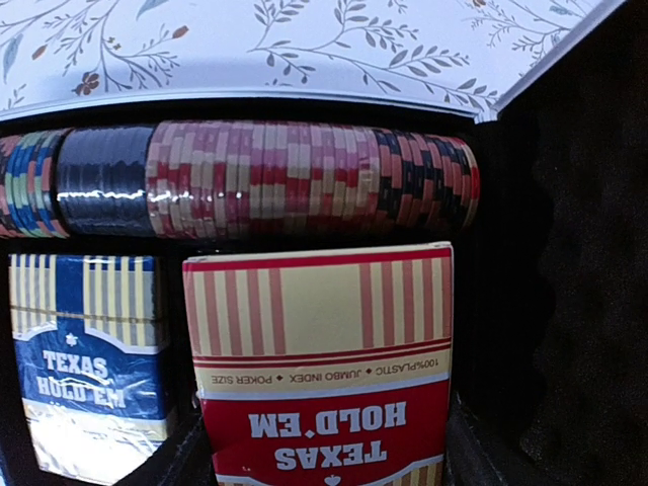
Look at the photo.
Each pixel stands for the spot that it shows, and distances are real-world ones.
Distance (point column 516, row 180, point column 115, row 145) ... 13.0 cm
Distance (point column 279, row 233, point column 357, row 331) ... 4.0 cm
Distance (point column 349, row 91, point column 123, row 61) ... 10.9 cm
